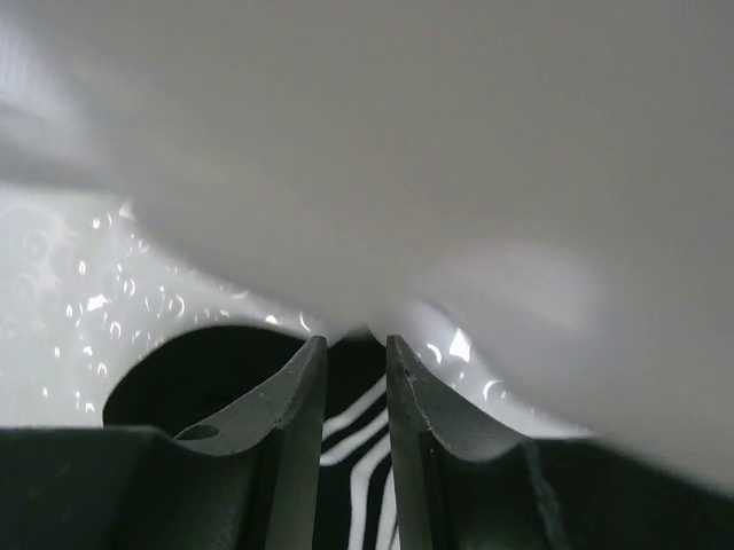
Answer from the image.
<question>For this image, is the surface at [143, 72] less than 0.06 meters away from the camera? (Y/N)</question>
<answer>N</answer>
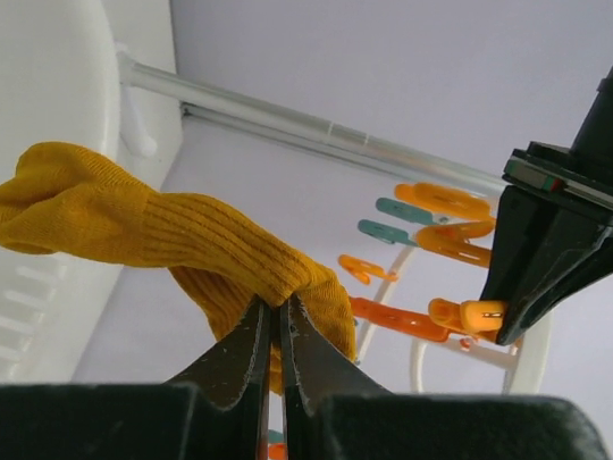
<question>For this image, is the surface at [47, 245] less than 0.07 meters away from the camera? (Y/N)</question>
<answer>N</answer>
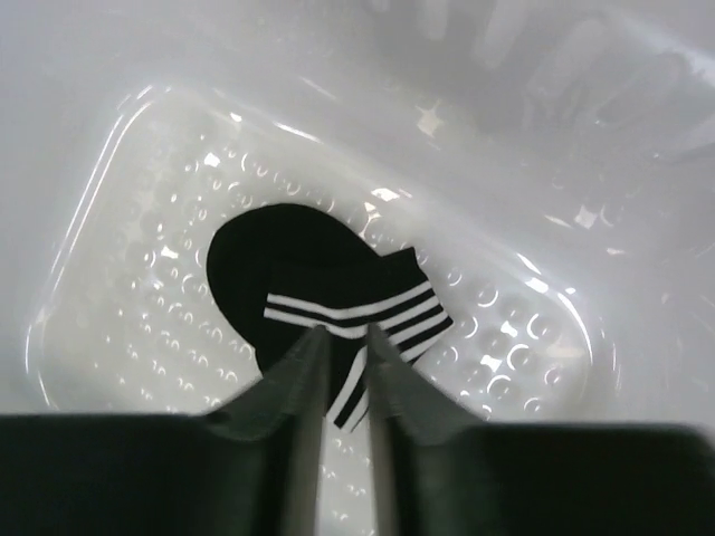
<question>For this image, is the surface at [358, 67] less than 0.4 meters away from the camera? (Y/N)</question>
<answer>Y</answer>
